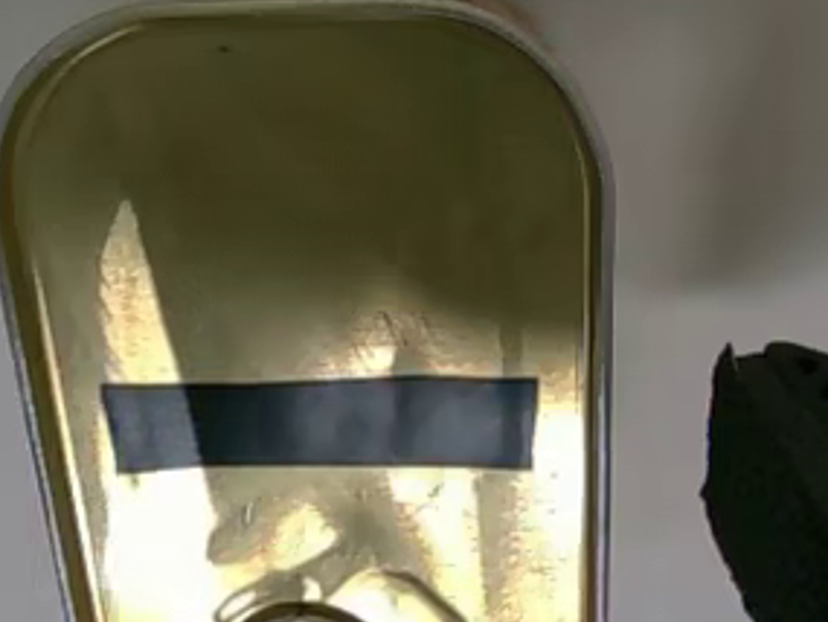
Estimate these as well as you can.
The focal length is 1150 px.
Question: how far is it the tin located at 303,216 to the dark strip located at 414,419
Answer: 2.3 cm

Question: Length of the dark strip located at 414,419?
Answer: 4.2 cm

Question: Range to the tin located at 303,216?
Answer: 10.5 cm

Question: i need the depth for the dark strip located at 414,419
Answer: 11.2 cm

